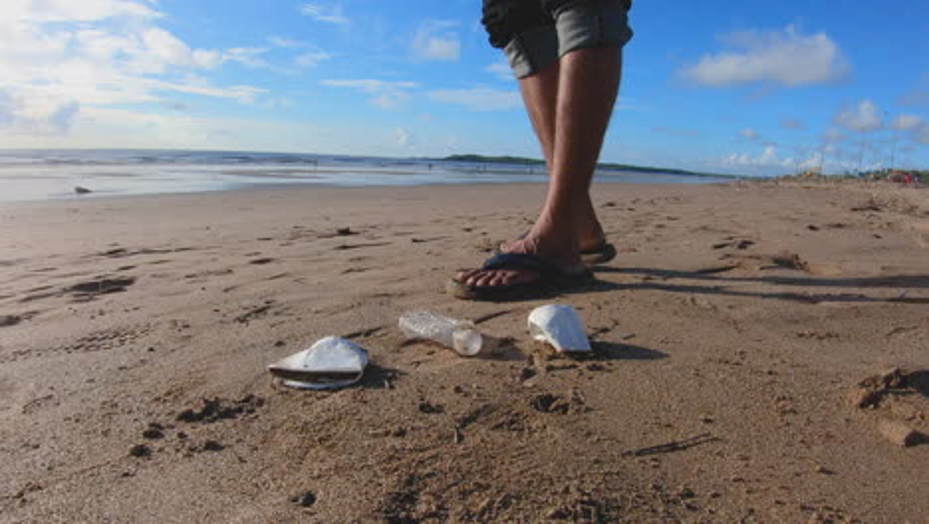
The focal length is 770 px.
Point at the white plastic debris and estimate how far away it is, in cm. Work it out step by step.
Location: (322, 366)
Opposite edges: (272, 374), (366, 358)
Size in pixels = sqrt((366 - 272)^2 + (374 - 358)^2) = 95 px
True size ≈ 12.0 cm
Depth = focal length * true size / size in pixels = 770 * 12.0 / 95 = 97.3 cm
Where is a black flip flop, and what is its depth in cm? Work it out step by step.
Location: (523, 288)
Opposite edges: (445, 286), (590, 272)
Size in pixels = sqrt((590 - 445)^2 + (286 - 272)^2) = 146 px
True size ≈ 26.0 cm
Depth = focal length * true size / size in pixels = 770 * 26.0 / 146 = 137.1 cm
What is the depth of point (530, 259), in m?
1.368
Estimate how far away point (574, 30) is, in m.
1.311
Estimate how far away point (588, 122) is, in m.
1.318
